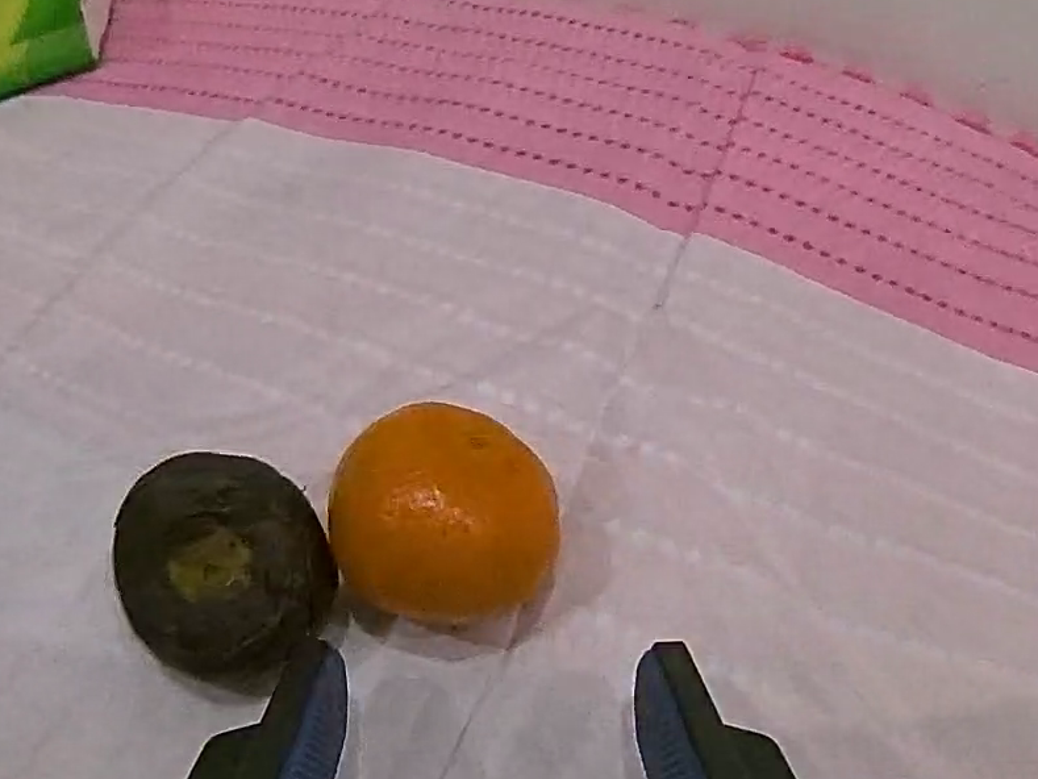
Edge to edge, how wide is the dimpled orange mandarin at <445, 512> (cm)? 4 centimeters
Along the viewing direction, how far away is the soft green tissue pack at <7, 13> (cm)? 25 centimeters
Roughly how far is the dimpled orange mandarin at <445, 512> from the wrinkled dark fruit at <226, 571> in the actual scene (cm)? 4 centimeters
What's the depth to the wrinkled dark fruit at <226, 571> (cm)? 12 centimeters
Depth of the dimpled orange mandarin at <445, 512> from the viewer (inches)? 5 inches
